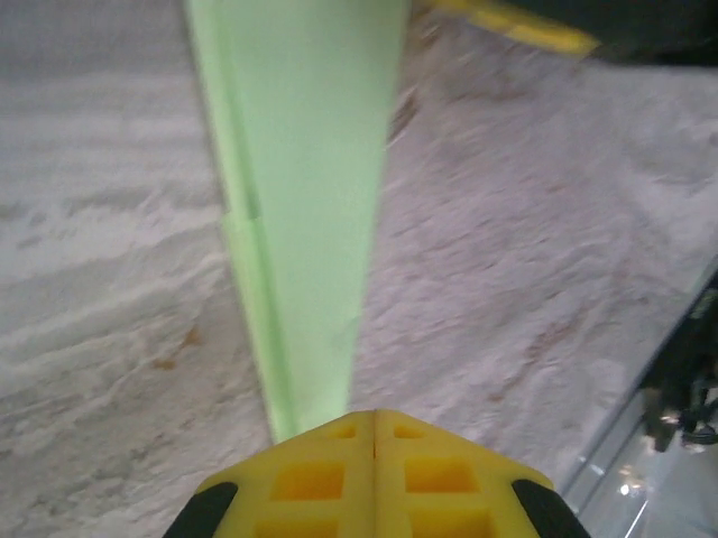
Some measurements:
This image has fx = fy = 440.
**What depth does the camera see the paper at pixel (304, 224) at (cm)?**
11.0 centimetres

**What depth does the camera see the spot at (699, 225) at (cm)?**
31.1 centimetres

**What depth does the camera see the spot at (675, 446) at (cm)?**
35.4 centimetres

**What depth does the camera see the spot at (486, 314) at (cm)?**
16.4 centimetres

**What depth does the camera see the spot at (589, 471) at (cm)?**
25.1 centimetres

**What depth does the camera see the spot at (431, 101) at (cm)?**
13.1 centimetres

